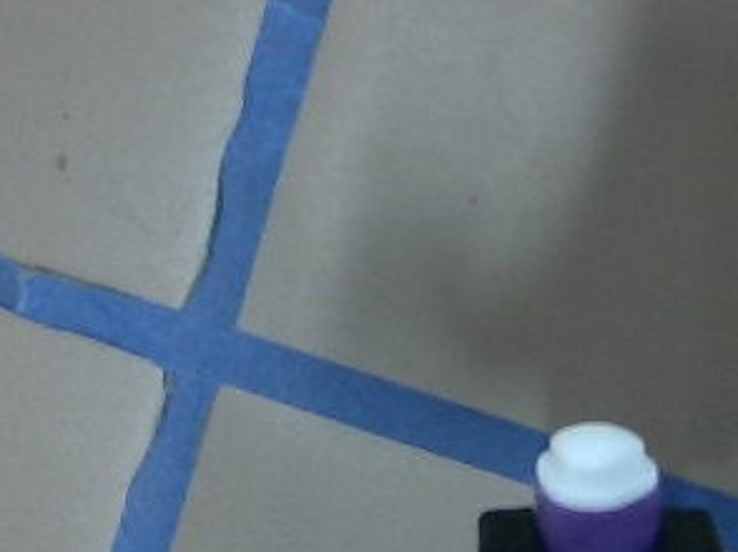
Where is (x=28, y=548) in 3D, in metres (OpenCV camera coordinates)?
(-0.059, 0.047, 0.218)

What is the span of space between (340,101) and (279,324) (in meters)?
0.04

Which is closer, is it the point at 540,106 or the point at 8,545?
the point at 540,106

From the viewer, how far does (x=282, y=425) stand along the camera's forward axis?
0.20 m

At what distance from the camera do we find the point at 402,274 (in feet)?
0.63

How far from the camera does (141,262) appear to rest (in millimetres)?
201

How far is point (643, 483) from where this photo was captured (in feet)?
0.47

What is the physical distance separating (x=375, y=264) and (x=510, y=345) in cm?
2.6

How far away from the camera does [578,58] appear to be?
0.18 metres

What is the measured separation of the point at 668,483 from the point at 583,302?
1.34 inches

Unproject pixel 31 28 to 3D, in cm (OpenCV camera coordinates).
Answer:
(-5.5, -4.0, 19.4)

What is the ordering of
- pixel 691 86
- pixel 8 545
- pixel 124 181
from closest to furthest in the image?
1. pixel 691 86
2. pixel 124 181
3. pixel 8 545

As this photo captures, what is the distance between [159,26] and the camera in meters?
0.19

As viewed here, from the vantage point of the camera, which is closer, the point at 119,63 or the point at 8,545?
the point at 119,63

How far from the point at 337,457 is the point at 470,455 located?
0.075 ft

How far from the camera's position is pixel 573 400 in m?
0.19

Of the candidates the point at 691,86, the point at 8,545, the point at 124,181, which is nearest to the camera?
the point at 691,86

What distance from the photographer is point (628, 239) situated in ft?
0.61

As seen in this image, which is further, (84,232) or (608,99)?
(84,232)

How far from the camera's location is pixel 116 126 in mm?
196

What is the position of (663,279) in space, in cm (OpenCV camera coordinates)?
(4.8, 0.1, 18.5)

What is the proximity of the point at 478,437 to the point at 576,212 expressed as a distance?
1.66 inches

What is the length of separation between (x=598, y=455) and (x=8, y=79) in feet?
0.38
